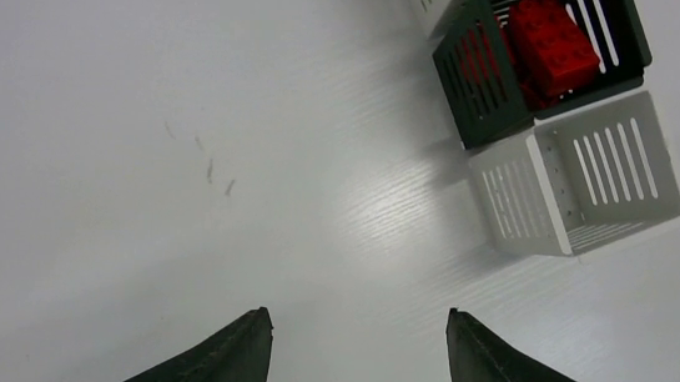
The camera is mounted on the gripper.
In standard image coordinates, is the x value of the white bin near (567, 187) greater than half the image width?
Yes.
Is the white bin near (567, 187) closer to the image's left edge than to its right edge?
No.
